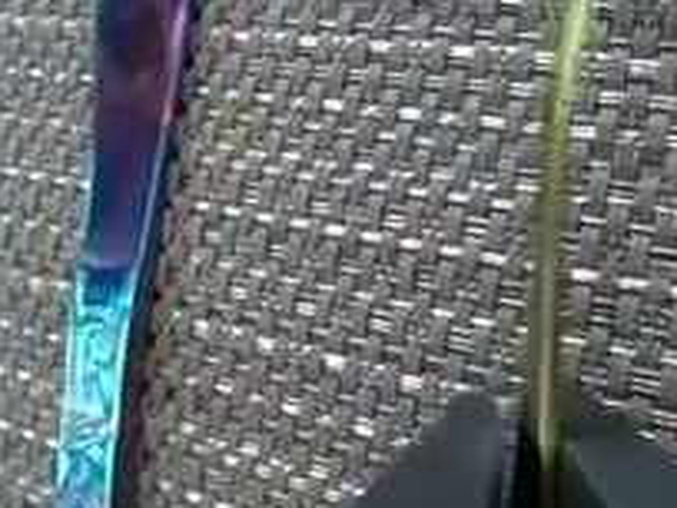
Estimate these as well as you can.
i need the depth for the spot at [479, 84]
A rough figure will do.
Around 11 cm
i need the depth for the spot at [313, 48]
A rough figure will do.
Around 13 cm
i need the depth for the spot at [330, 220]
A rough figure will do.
Around 13 cm
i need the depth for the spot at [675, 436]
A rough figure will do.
Around 10 cm
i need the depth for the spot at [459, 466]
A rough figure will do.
Around 9 cm
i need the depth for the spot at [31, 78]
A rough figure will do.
Around 16 cm
